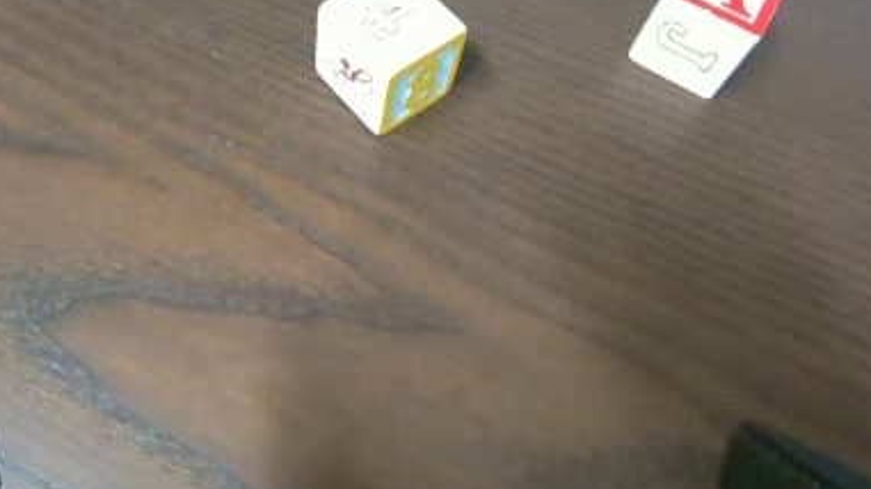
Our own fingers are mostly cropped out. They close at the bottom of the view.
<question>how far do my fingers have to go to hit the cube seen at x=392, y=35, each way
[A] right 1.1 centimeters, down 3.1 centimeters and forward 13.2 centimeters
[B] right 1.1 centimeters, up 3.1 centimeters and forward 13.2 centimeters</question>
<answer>B</answer>
